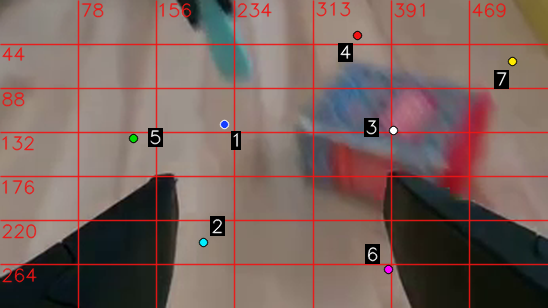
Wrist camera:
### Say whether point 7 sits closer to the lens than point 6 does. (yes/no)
No.

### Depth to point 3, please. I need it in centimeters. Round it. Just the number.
25

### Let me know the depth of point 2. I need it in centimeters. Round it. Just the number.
27

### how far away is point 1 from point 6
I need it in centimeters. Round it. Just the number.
14

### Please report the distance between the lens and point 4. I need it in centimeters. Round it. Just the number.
40

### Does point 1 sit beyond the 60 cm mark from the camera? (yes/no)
No.

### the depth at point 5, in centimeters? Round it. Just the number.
34

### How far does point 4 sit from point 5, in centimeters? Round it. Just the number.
19

